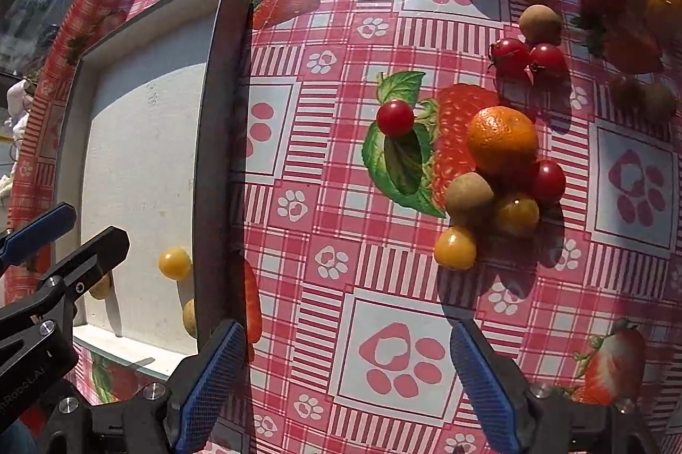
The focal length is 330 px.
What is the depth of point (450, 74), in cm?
16.4
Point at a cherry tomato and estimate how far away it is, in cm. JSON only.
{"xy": [395, 116], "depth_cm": 15.7}
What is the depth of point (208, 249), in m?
0.18
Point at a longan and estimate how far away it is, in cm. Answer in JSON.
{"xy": [539, 22], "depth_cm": 13.1}
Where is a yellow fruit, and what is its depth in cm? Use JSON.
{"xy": [453, 248], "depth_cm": 14.9}
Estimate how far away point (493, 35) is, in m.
0.16
